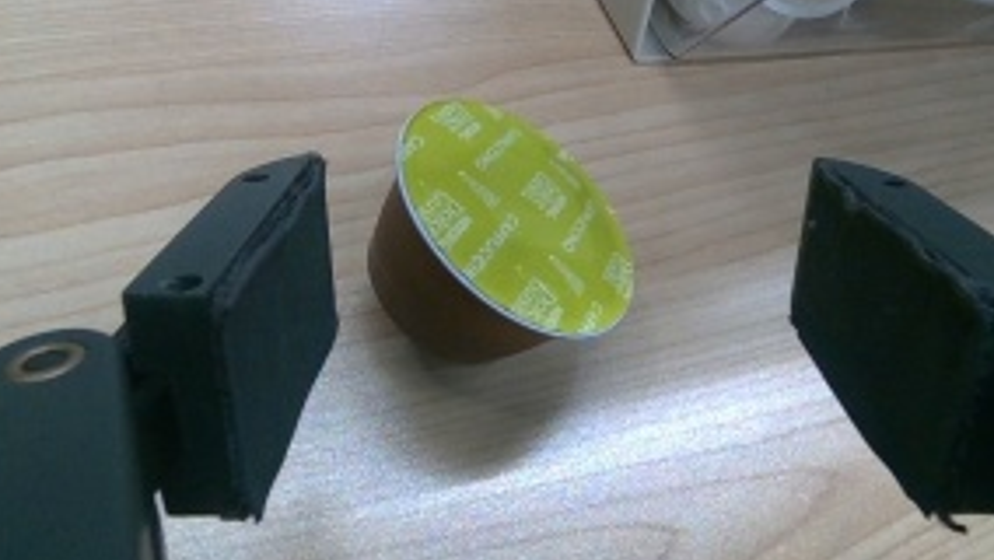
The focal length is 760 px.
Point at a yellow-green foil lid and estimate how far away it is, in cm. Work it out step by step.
Location: (505, 201)
Edge pixels: (414, 117), (617, 320)
Span in the image = √((617 − 414)² + (320 − 117)²) = 287 px
Physical span ≈ 5.2 cm
Distance = focal length × physical span / span in the image = 760 × 5.2 / 287 = 13.8 cm
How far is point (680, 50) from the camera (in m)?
0.22
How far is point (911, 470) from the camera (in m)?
0.08
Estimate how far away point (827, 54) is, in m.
0.25
